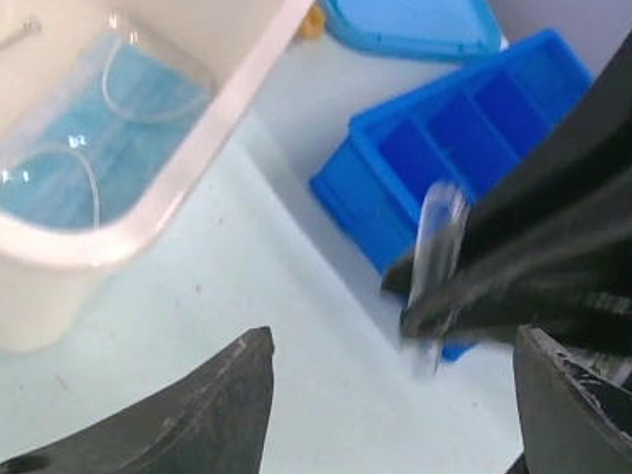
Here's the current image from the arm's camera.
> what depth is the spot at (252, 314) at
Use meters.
0.463 meters
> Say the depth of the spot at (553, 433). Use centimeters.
10.3 centimeters
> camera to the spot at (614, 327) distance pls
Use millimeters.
192 millimeters
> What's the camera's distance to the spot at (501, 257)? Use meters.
0.178 meters
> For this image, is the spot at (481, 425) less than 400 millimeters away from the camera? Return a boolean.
False
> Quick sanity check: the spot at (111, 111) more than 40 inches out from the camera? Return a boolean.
False
